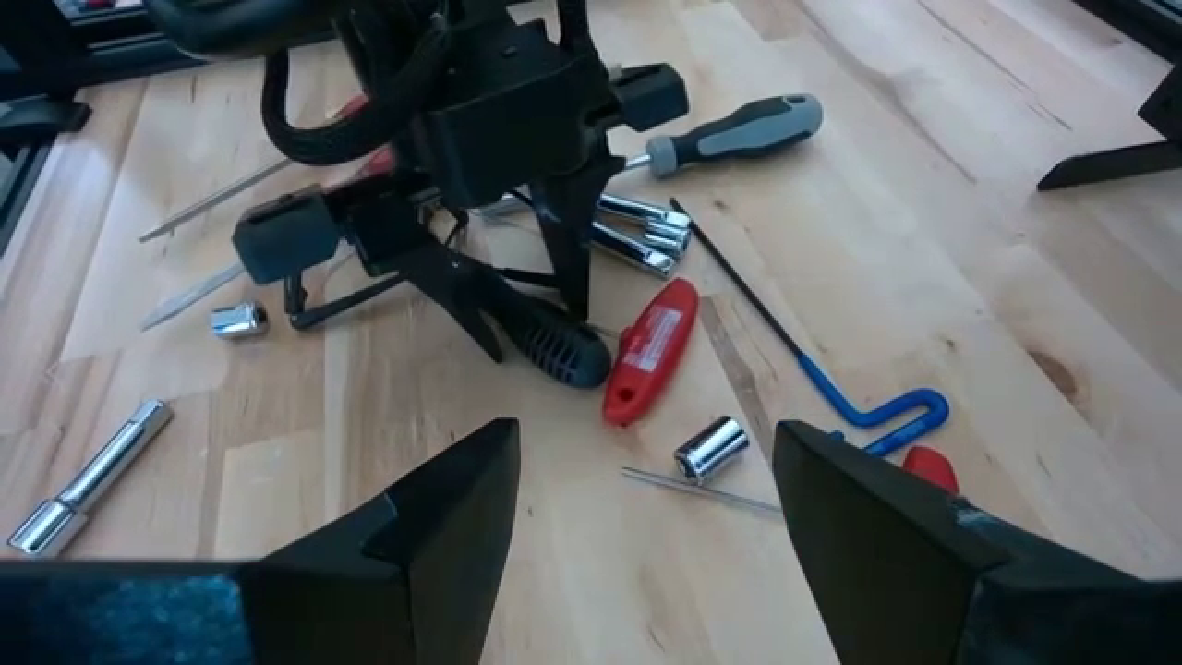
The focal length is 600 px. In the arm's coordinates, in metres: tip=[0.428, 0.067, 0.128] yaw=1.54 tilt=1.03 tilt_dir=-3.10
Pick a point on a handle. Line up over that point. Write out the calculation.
Handle: at (772, 122)
Spot straight below the gripper: (670, 611)
Error right in the picture ≈ 0.077 m
Error up in the picture ≈ 0.247 m
Picture right, in the arm's axes = (cos(yaw), sin(yaw)) = (cos(1.54), sin(1.54)) = (0.031, 1.000)
Picture up, in the arm's axes = (-sin(yaw), cos(yaw)) = (-1.000, 0.031)
Move = error right × picture right + error up × picture up = 0.077 × (0.031, 1.000) + 0.247 × (-1.000, 0.031) = (-0.245, 0.085) m
New position = tip + move = (0.428, 0.067) + (-0.245, 0.085) = (0.183, 0.152) m
Length of the move = √((-0.245)² + 0.085²) = 0.259 m
Lined up before the move (within 0.02 m)? 0.259 ≥ 0.02, so no
